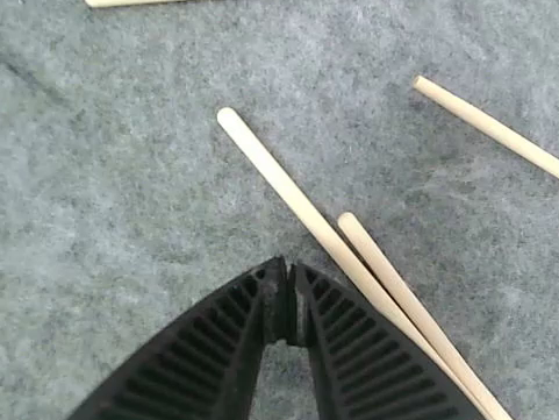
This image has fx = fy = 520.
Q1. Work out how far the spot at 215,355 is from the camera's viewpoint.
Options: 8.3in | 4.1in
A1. 4.1in

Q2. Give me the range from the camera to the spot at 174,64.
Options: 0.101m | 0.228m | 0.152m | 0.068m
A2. 0.152m

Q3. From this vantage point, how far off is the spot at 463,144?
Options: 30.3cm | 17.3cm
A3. 17.3cm

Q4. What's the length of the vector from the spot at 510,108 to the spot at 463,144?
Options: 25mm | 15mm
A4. 25mm

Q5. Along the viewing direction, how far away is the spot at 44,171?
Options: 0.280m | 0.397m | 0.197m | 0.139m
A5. 0.139m

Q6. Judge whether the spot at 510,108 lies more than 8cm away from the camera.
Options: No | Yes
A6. Yes

